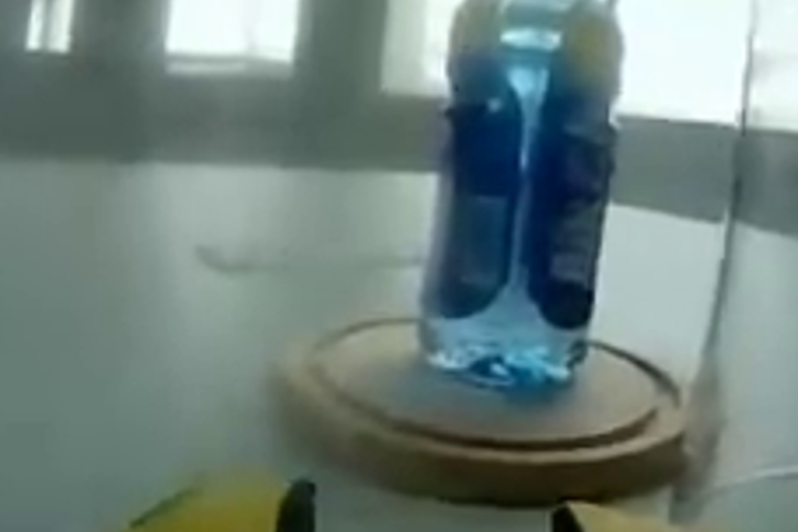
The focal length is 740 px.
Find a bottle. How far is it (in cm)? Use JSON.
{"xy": [533, 71], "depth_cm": 26.4}
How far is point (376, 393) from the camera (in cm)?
27.6
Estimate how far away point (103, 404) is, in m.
0.28
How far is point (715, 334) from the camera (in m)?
0.49
